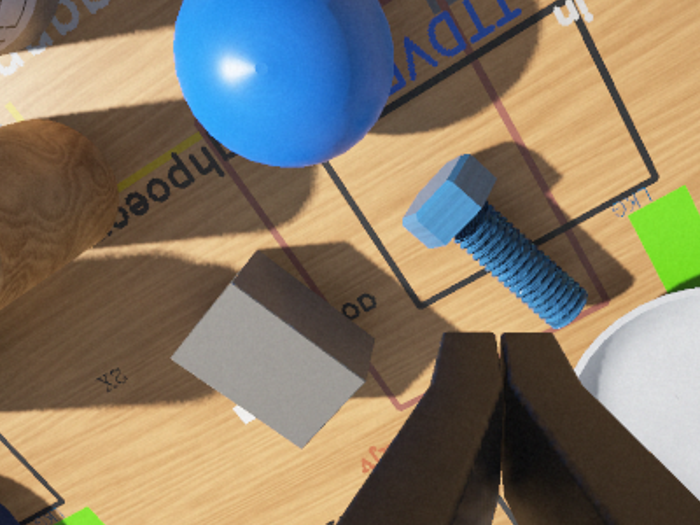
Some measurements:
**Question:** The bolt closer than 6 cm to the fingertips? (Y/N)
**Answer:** N

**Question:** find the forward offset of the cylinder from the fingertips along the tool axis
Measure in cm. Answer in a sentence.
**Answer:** Projected onto the approach axis, the distance from the fingertips to the cylinder comes to 9.4 cm.

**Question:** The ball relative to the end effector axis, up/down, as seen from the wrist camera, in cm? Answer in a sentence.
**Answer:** In the gripper's frame, the ball sits relative to its pointing line, up or down, at 5.4 cm up.

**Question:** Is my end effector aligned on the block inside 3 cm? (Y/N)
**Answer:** N

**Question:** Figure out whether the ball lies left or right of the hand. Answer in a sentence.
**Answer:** In this image, the ball sits on the gripper's left.

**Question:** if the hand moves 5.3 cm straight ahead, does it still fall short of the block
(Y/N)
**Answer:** Y

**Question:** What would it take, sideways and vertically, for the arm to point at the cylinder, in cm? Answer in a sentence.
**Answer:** Along its own axes, the gripper should go toward the cylinder by 13.5 cm to the left and 0.8 cm up.

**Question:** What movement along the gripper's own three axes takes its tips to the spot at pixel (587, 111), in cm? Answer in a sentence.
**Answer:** For the tool tip to get to the spot at pixel (587, 111), move it 4.2 cm to the right, 2.9 cm up and 14.6 cm forward.

